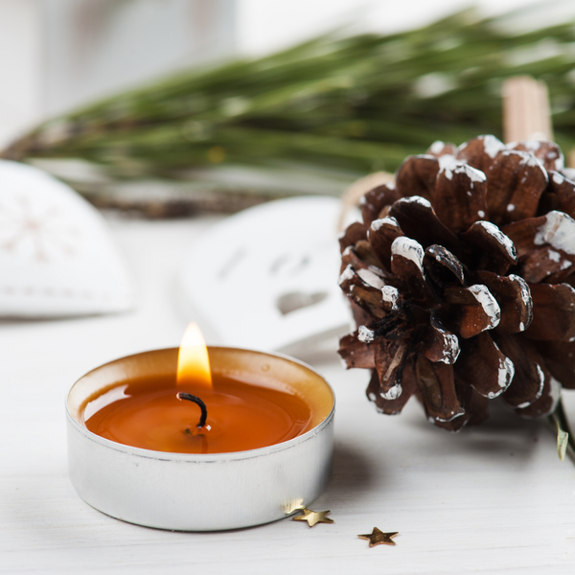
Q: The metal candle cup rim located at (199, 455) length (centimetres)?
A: The length of the metal candle cup rim located at (199, 455) is about 3.8cm.
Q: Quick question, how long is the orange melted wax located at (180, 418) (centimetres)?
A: The estimated length of the orange melted wax located at (180, 418) is 3.6cm.
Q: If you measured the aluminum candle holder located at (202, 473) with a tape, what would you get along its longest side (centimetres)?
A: The actual length of the aluminum candle holder located at (202, 473) is close to 3.8cm.
